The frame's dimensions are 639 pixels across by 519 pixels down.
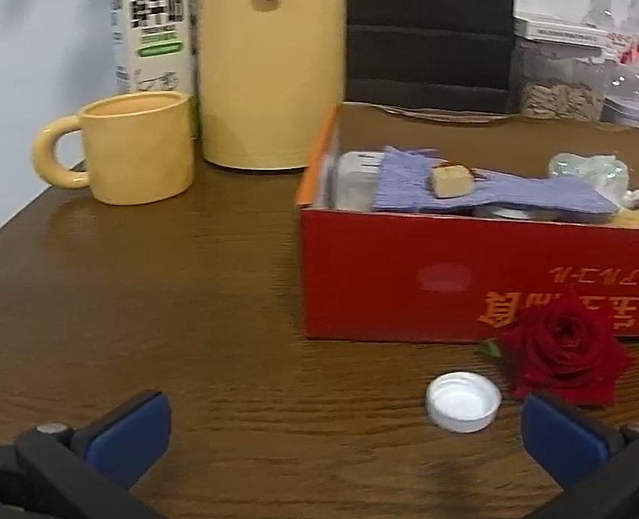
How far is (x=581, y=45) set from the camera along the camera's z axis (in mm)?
517

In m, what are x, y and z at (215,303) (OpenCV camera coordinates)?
(-0.058, 0.024, 0.305)

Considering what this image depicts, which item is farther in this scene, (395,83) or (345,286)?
(395,83)

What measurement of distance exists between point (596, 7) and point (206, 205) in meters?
0.57

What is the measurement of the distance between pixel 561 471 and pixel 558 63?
0.55 metres

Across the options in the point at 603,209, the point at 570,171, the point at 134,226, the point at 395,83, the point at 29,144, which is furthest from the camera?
the point at 29,144

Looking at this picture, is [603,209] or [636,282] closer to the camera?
[636,282]

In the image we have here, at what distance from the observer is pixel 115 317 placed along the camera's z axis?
29.3 cm

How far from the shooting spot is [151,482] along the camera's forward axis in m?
0.19

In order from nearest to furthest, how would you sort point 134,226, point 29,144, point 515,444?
point 515,444, point 134,226, point 29,144

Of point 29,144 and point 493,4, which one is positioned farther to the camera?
point 29,144

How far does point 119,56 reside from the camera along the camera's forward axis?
0.55m

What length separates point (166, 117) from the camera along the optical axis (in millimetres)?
417

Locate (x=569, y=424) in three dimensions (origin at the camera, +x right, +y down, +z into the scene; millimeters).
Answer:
(54, 36, 108)

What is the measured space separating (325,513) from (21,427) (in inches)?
5.55

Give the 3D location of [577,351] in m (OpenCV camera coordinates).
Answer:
(0.109, 0.039, 0.214)

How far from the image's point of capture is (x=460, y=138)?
17.29 inches

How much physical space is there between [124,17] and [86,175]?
0.18 m

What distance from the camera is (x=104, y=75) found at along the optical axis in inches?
28.17

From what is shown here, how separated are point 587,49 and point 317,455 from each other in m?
0.53

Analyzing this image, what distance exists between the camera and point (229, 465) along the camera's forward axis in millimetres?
202

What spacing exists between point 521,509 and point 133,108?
0.44 meters

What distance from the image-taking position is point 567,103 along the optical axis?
0.57 metres
